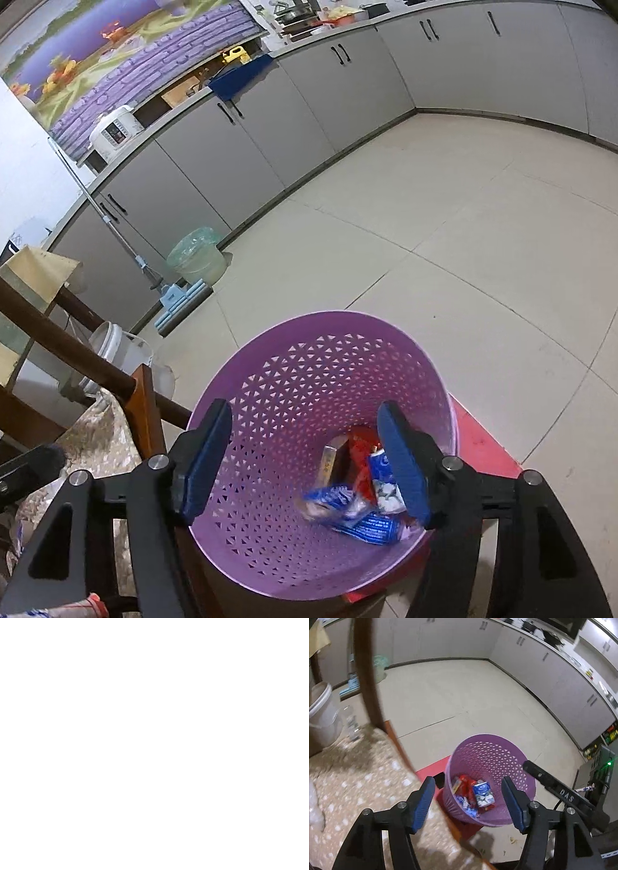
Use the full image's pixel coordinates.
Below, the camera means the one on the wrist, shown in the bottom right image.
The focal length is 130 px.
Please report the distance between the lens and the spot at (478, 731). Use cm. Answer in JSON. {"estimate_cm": 90.1}
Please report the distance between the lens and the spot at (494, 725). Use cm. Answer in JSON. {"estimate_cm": 98.5}
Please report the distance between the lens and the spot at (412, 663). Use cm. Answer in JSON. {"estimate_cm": 119.9}
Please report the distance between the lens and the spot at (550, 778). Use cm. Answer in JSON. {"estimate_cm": 13.2}
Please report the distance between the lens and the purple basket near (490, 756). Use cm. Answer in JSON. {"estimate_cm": 37.8}
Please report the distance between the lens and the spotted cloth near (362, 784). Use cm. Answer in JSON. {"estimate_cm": 16.7}
